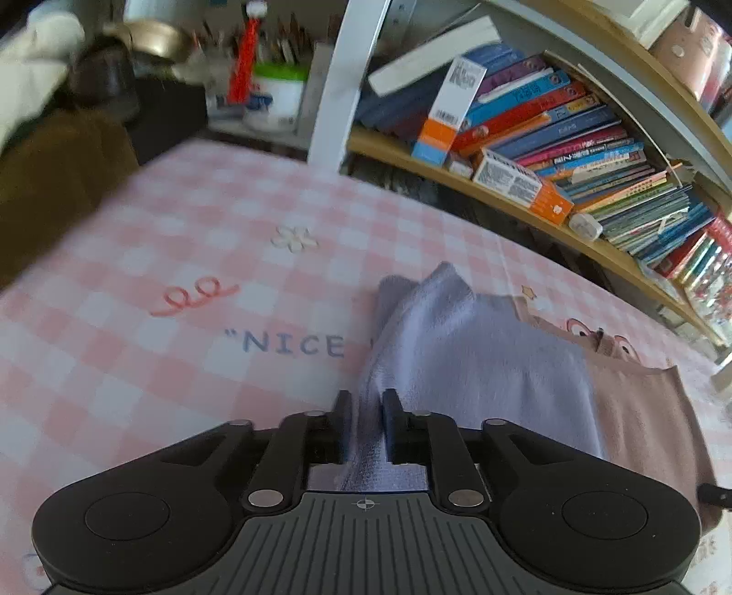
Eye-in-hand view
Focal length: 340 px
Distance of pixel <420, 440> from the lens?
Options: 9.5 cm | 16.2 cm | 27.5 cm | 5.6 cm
9.5 cm
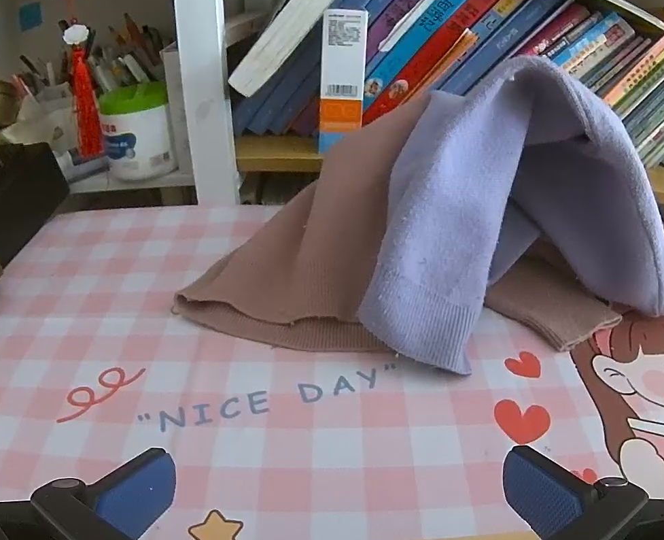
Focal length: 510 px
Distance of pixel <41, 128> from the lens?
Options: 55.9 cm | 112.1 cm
55.9 cm
